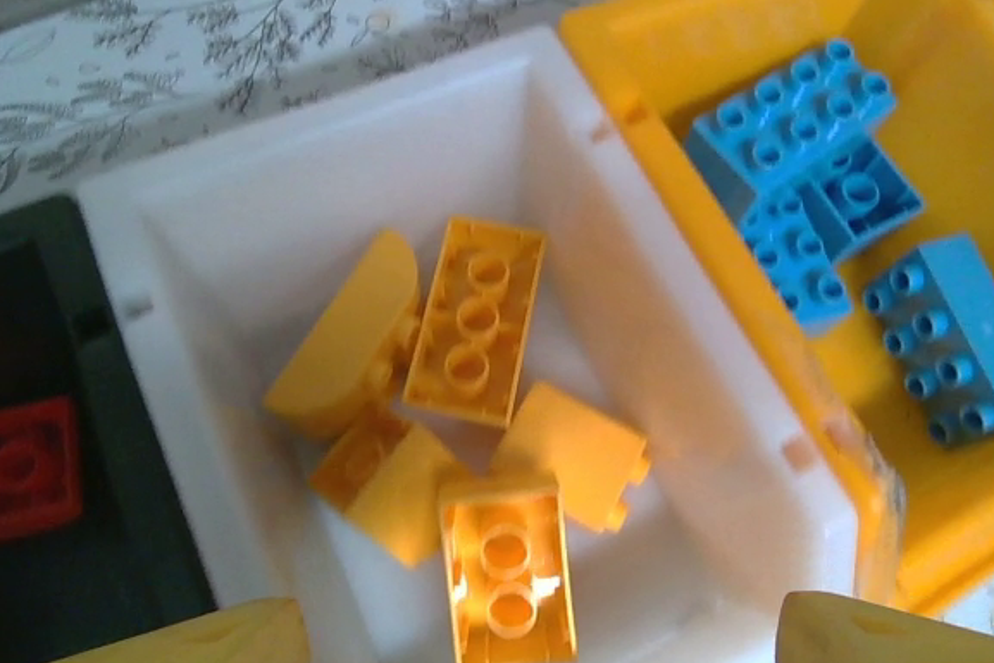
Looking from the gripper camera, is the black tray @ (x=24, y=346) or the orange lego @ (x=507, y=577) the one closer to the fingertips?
the orange lego
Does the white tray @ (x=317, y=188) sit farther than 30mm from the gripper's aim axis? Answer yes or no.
yes
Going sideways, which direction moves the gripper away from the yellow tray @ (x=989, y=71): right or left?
left
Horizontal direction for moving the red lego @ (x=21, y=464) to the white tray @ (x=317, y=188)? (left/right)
right
